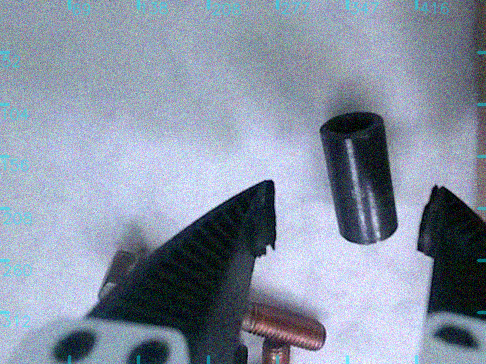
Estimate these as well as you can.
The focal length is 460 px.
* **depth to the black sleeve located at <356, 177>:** 12.2 cm
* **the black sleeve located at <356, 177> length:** 3.7 cm
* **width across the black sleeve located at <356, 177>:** 1.7 cm
